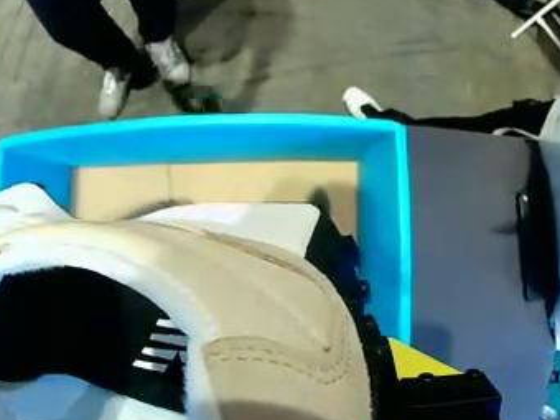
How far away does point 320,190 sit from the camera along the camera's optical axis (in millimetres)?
382

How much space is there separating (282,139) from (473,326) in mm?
337

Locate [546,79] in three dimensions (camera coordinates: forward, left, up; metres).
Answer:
(1.198, -1.223, 0.643)

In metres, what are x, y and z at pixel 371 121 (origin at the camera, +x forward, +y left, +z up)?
(0.248, -0.067, 0.067)

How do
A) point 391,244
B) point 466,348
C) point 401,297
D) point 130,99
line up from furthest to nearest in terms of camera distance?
point 130,99, point 466,348, point 391,244, point 401,297

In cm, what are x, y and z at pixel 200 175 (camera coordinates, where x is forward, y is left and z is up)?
(38.3, 9.1, 3.8)

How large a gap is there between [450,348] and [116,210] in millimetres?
447

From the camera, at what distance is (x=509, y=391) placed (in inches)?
14.73

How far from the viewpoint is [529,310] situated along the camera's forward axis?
0.380m

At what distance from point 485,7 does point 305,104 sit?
1.028 metres

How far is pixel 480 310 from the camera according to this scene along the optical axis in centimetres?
38.0

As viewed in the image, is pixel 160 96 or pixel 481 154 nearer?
pixel 481 154

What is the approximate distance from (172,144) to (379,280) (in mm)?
225

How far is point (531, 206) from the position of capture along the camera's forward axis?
0.381m

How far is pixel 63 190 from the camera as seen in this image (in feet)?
1.201

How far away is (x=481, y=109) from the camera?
1.181 m

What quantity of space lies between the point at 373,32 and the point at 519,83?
0.709 meters

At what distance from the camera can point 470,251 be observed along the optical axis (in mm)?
384

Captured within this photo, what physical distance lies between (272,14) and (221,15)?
0.201 m

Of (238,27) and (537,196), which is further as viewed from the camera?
(238,27)

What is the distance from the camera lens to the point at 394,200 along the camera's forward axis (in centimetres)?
25.8

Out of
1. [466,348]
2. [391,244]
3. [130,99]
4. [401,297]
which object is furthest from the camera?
[130,99]

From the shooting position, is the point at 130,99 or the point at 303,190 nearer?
the point at 303,190
